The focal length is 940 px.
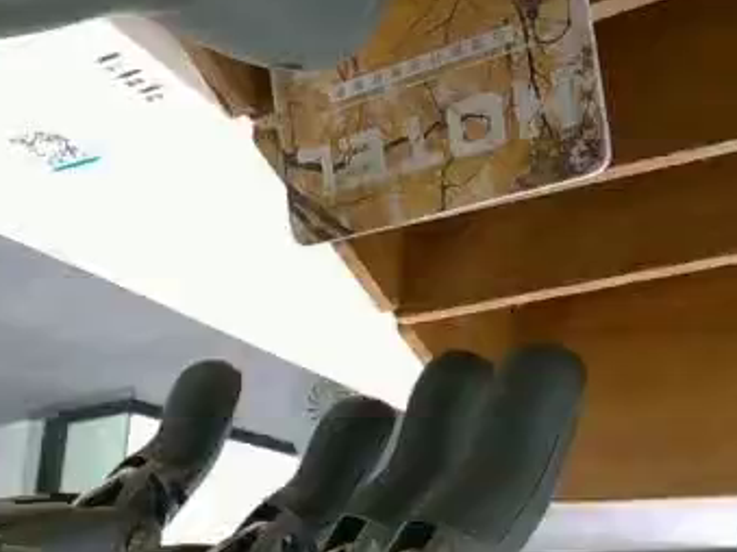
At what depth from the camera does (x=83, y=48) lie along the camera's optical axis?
252 millimetres

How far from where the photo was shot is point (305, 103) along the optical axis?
15.6 cm

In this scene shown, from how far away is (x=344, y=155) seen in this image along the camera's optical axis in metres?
0.152

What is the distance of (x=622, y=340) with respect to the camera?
0.219 metres

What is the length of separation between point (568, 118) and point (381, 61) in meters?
0.032

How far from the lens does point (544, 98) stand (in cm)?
13.5

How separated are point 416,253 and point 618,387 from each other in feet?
0.199

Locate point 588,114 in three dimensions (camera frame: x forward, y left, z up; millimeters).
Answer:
(132, -30, 22)

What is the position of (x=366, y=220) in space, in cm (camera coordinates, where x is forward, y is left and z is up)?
(15.1, 0.0, 0.9)

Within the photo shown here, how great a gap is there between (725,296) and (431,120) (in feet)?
0.330

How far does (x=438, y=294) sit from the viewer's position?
0.615 ft

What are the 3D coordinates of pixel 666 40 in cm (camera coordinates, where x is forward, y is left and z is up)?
(15.5, -4.8, 3.8)

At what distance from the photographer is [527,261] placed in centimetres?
18.0

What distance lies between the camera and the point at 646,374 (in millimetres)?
213

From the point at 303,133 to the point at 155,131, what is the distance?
147mm

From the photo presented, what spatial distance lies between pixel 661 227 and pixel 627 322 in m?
0.057

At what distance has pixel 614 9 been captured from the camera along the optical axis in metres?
0.136
